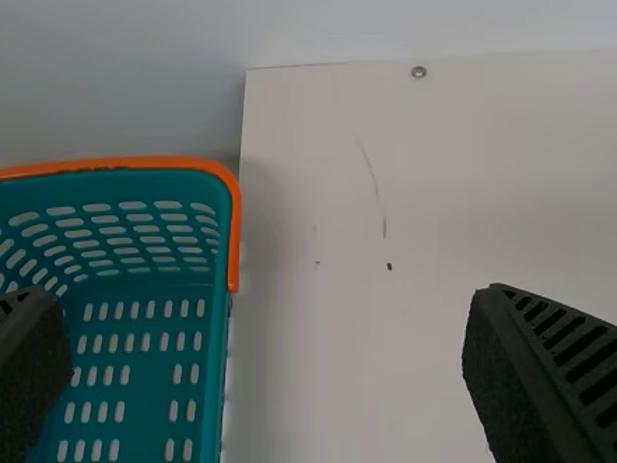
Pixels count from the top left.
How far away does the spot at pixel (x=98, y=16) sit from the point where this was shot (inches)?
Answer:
20.0
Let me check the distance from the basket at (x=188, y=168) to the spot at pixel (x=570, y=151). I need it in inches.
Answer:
13.0
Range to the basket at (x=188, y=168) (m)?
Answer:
0.450
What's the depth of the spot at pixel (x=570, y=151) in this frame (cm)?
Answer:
48.1
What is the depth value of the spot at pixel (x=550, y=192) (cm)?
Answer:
46.3
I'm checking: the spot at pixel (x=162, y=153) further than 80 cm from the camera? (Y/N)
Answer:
N
